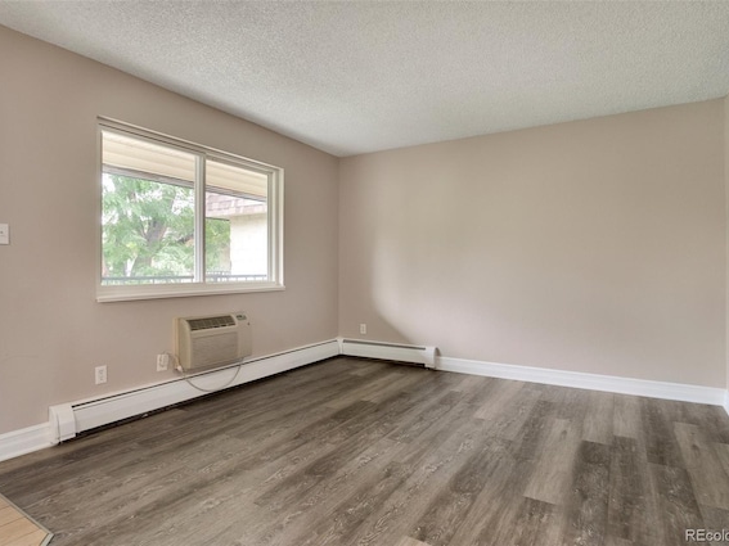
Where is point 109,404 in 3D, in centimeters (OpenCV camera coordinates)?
(-175, 90, 274)

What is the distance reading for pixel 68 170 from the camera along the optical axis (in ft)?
8.45

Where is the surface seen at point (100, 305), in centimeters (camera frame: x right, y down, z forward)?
(-182, 22, 275)

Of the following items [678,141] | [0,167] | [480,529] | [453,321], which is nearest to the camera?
[480,529]

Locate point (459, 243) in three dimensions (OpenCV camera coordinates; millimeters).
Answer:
(1026, -320, 4375)

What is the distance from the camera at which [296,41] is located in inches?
97.4

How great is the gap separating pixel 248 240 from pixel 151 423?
1895 mm

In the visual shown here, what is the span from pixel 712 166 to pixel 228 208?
416cm

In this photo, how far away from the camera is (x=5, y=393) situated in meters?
2.30

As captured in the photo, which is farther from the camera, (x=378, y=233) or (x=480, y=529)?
(x=378, y=233)

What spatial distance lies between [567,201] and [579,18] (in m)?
1.89

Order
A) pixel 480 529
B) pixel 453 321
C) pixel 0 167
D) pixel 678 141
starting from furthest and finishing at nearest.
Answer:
pixel 453 321 → pixel 678 141 → pixel 0 167 → pixel 480 529

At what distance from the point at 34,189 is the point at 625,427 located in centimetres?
417

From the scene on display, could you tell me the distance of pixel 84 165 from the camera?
265cm

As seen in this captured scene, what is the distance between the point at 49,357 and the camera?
249 centimetres

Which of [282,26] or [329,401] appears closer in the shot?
[282,26]

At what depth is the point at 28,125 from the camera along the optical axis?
7.86ft

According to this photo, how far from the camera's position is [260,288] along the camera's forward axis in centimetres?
402

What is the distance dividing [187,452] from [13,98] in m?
2.33

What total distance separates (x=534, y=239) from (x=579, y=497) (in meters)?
2.55

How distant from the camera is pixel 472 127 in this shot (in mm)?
4006

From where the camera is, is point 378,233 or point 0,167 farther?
point 378,233

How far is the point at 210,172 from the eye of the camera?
3620 millimetres
